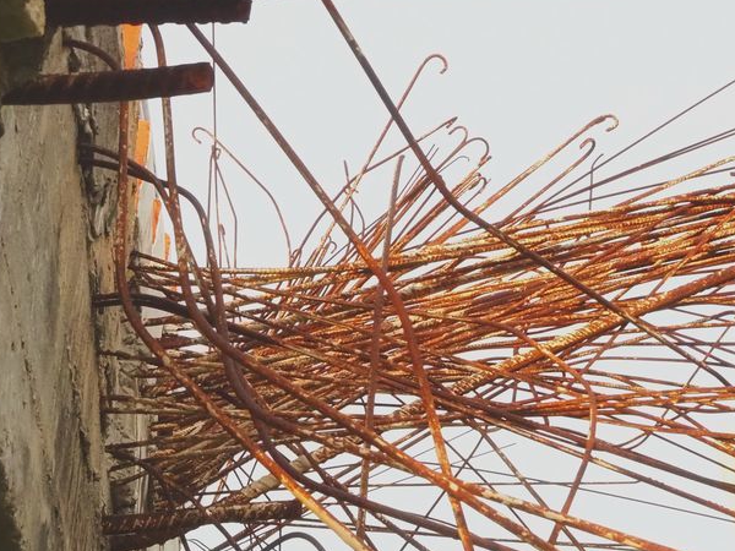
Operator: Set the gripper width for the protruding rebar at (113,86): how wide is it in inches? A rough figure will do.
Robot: 1 in.
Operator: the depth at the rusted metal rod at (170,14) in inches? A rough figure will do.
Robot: 37 in.
